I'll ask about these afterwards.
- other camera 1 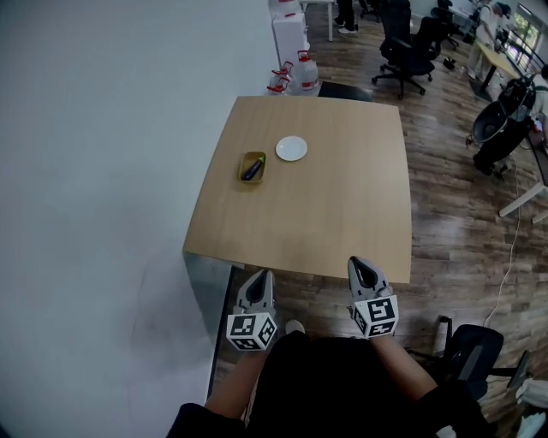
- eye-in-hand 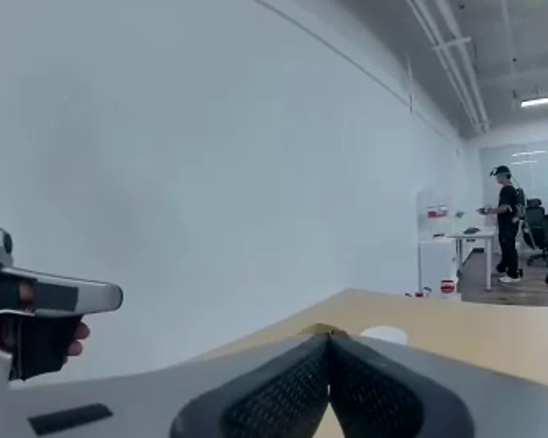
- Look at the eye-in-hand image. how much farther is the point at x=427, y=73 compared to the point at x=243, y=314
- 1.58m.
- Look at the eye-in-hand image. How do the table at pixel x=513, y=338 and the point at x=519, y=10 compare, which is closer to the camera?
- The table at pixel x=513, y=338.
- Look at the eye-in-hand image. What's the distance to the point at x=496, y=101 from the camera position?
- 3.25m.
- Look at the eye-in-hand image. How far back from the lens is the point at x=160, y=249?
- 0.69m.
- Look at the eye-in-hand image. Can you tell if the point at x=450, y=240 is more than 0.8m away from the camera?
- Yes.
